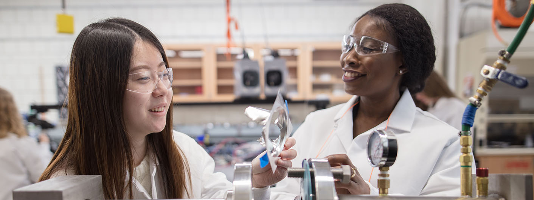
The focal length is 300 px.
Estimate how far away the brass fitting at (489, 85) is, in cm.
62.9
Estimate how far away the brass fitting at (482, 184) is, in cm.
58.9
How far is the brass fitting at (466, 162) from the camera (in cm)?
61.4
